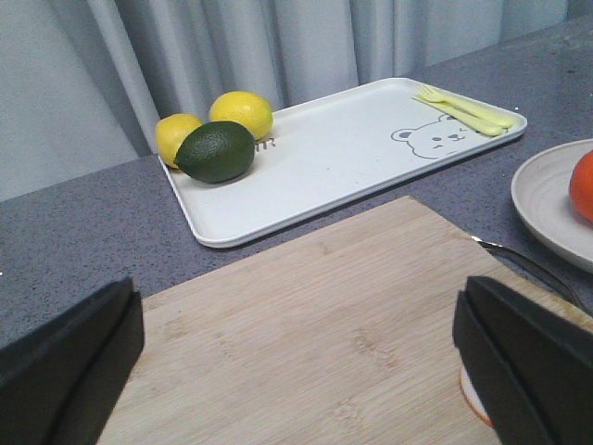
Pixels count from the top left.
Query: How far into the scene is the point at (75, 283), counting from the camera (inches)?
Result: 15.5 inches
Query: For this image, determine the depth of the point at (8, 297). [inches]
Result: 15.5 inches
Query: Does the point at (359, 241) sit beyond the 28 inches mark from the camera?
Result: nope
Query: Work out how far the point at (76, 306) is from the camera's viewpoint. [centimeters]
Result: 8.1 centimeters
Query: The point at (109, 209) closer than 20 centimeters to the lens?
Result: nope
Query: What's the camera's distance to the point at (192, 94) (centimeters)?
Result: 62.7 centimeters
